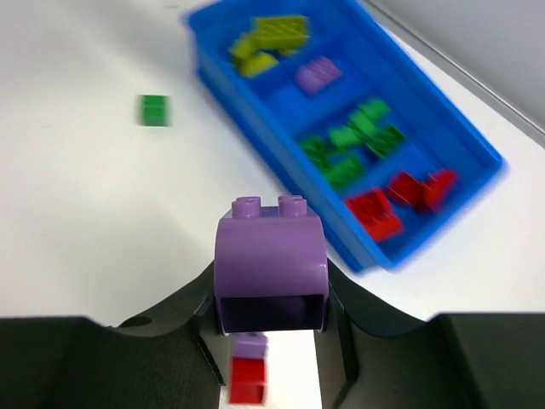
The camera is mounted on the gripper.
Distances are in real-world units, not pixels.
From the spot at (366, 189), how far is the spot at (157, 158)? approx 24.9 centimeters
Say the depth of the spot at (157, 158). Roughly 39.0 centimeters from the viewpoint.
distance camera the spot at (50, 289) Roughly 33.2 centimeters.
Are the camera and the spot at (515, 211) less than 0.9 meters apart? Yes.
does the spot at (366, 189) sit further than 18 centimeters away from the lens Yes.
